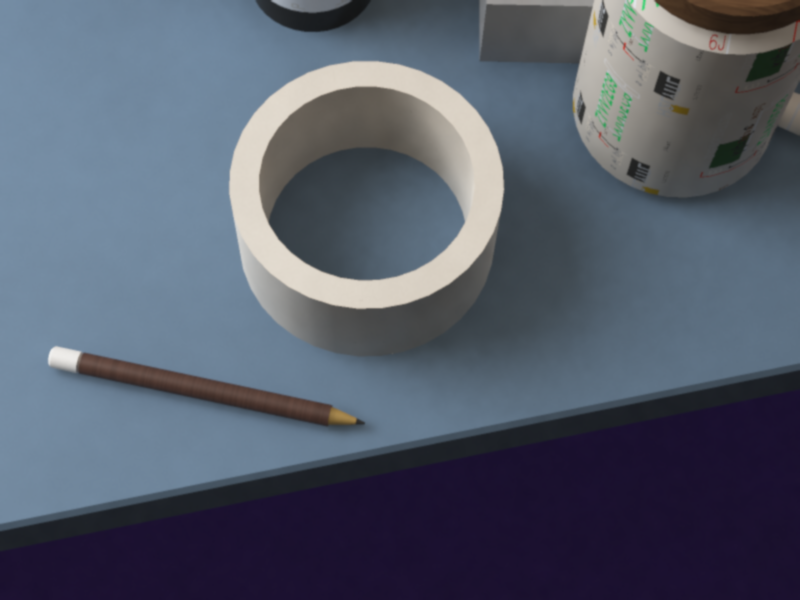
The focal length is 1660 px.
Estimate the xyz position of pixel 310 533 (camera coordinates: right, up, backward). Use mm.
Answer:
(-69, -181, -1288)

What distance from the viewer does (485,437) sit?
60.9 cm

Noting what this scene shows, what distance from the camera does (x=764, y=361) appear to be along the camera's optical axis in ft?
2.015

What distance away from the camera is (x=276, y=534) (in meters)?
1.287

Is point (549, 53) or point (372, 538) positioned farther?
point (372, 538)

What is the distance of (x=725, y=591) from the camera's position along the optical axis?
127.6 centimetres

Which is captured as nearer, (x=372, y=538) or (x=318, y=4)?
(x=318, y=4)

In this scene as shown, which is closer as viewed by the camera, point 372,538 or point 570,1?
point 570,1

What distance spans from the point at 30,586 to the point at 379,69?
782 millimetres

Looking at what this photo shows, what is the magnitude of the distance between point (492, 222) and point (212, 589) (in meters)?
0.754

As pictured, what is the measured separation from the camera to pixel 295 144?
61.8 centimetres

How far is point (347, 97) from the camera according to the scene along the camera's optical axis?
1.988ft

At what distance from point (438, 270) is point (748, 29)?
0.432 feet

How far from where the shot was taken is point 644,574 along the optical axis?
50.40 inches

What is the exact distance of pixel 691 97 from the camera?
0.562 metres

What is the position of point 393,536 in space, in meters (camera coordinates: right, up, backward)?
(-0.005, -0.183, -1.288)

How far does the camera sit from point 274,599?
126.8 centimetres

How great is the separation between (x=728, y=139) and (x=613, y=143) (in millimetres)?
45

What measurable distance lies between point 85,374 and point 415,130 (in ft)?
0.496

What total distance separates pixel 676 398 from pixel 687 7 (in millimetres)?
159

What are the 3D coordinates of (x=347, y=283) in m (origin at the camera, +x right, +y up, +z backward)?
(-0.018, 0.006, -0.571)
